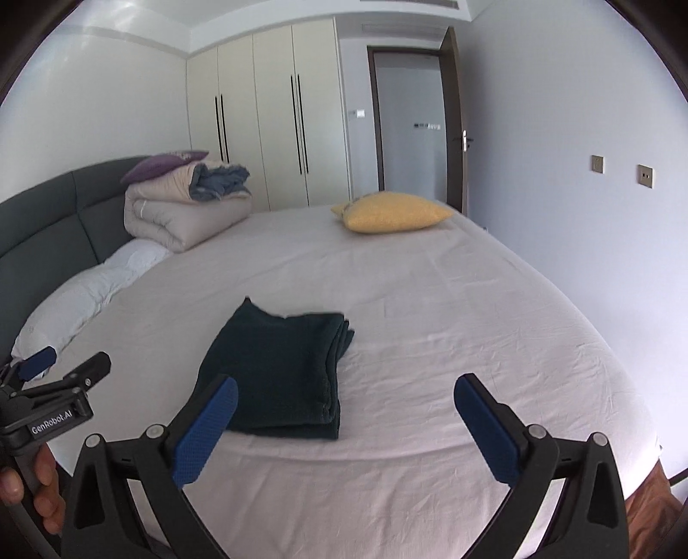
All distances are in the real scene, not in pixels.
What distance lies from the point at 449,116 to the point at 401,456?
128.41 inches

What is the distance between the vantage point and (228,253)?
1023 millimetres

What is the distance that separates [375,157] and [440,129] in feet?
4.480

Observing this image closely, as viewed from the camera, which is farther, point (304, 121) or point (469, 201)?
point (469, 201)

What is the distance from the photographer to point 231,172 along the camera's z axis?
1390 mm

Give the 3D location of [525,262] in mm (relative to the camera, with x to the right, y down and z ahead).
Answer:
(567, -111, 692)

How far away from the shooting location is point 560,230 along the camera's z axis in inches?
52.65

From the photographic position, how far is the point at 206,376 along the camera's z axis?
1.313 feet

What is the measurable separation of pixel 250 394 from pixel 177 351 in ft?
0.832

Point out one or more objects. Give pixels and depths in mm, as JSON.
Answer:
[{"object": "bed", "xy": [430, 301], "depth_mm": 559}, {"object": "dark garment", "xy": [275, 370], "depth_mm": 407}]

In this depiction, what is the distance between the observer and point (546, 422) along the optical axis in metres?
0.261

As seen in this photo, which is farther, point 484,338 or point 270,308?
point 270,308

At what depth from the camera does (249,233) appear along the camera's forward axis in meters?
1.258

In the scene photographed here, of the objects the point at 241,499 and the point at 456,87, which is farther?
the point at 456,87

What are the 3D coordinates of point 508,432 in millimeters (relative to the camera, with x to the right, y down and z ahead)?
(55, 46, 69)

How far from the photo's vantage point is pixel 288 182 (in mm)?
2412

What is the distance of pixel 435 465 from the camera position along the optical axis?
259mm

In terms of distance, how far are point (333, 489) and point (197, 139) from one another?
3.091m
